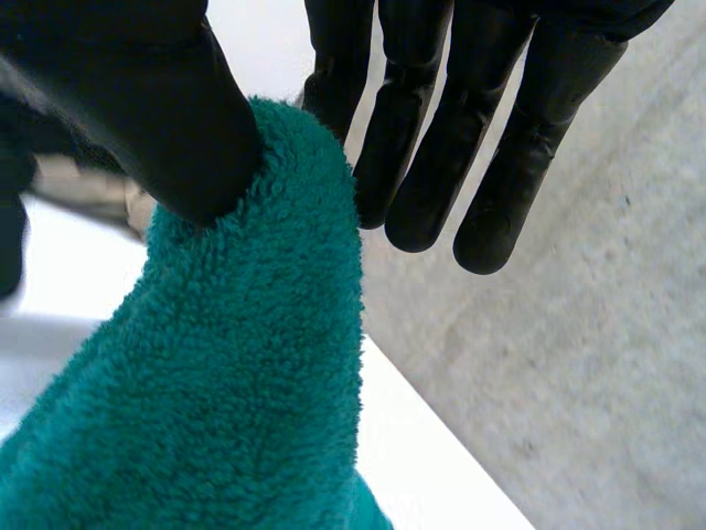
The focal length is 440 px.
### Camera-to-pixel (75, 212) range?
52.1 centimeters

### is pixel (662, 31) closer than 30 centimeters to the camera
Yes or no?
no

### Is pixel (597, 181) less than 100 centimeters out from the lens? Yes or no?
yes

